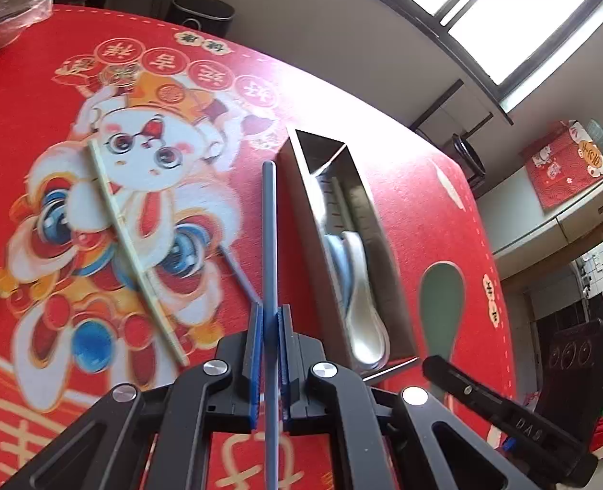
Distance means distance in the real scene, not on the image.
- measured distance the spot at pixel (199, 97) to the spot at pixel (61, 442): 37.2 cm
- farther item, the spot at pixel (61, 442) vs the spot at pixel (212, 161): the spot at pixel (212, 161)
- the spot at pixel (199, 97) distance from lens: 32.1 cm
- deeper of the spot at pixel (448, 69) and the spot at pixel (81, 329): the spot at pixel (448, 69)
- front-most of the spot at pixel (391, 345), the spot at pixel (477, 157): the spot at pixel (391, 345)
